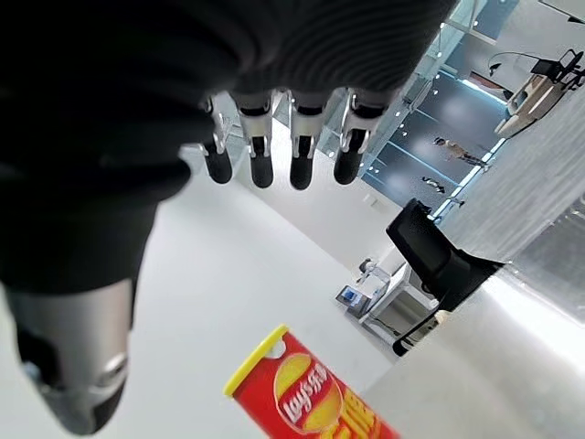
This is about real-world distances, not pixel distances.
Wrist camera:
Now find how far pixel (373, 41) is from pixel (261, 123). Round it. 9 centimeters
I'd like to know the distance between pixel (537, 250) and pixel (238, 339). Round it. 93 centimeters
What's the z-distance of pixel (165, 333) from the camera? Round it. 93 centimeters
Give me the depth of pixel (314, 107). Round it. 14 centimeters
